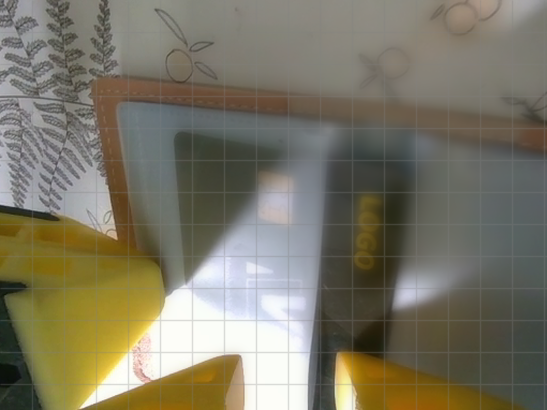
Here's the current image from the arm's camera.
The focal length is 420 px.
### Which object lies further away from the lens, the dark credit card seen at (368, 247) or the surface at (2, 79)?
The surface at (2, 79)

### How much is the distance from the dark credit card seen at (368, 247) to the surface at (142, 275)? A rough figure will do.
0.06m

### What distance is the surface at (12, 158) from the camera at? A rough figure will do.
0.16m

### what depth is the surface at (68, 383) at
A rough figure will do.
0.09m

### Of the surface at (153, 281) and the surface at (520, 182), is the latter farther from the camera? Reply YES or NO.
NO

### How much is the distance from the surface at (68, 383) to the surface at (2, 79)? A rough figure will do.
0.11m

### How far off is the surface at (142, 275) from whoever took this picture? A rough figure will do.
0.11m

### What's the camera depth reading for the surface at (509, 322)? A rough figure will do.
0.07m

